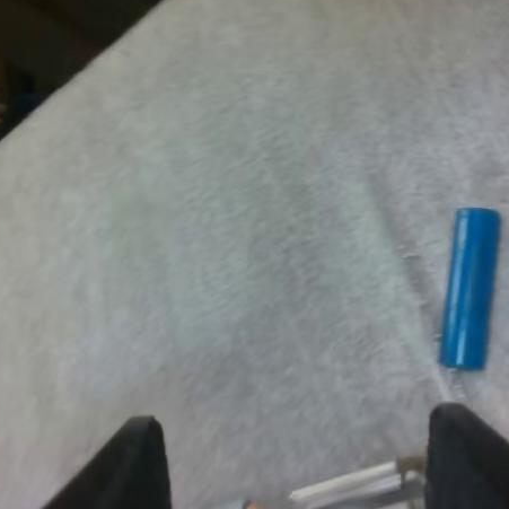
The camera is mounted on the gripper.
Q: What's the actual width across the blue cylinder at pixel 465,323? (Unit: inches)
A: 0.7 inches.
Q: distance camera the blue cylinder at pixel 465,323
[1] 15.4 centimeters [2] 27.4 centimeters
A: [2]
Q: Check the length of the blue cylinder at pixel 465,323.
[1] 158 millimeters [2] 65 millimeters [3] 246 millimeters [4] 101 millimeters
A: [2]
